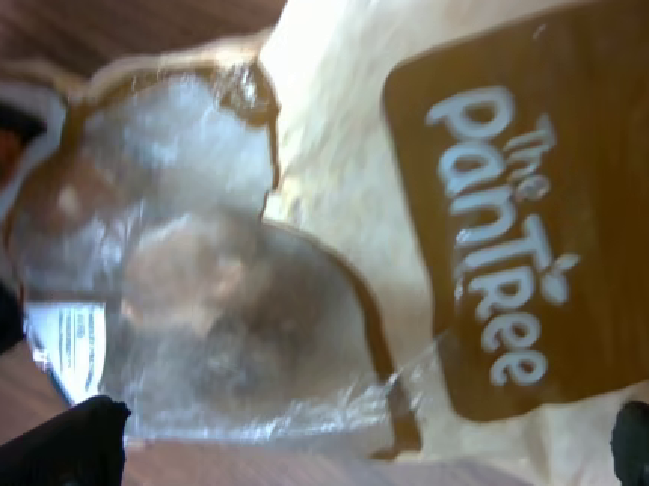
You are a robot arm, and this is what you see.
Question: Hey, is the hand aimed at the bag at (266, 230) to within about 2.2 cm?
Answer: no

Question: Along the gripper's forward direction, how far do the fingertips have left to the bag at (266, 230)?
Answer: 2.0 in

